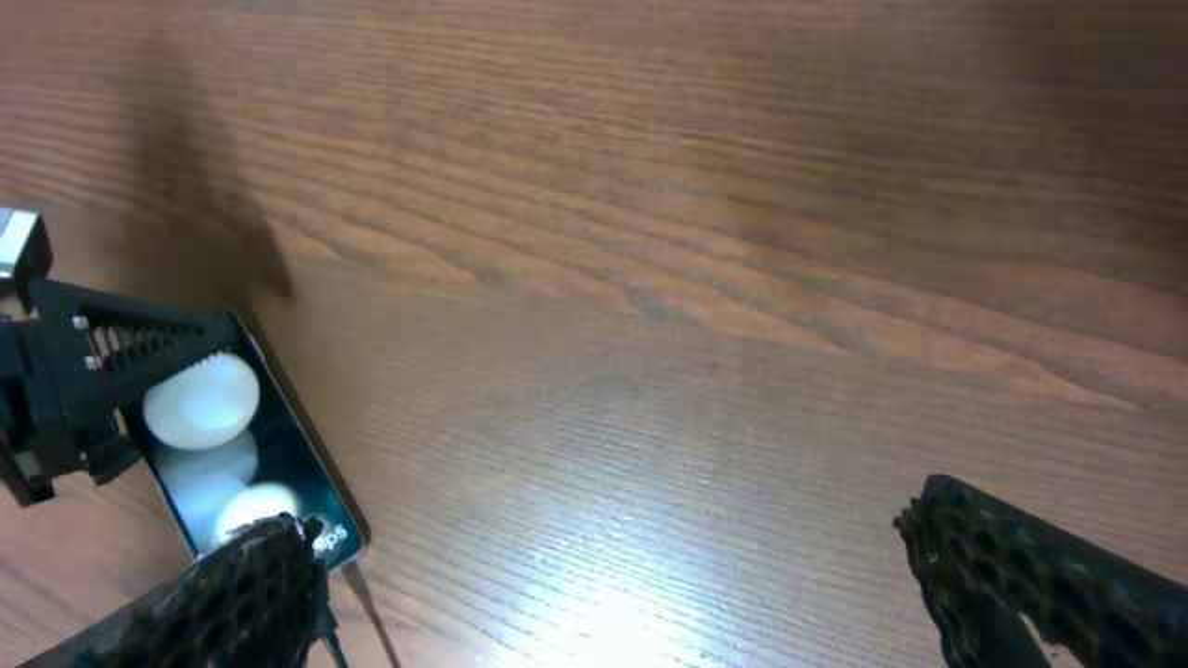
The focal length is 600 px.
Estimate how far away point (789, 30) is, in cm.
28.1
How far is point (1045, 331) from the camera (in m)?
0.243
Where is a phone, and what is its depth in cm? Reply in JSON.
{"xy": [266, 462], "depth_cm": 32.5}
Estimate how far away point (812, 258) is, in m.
0.270
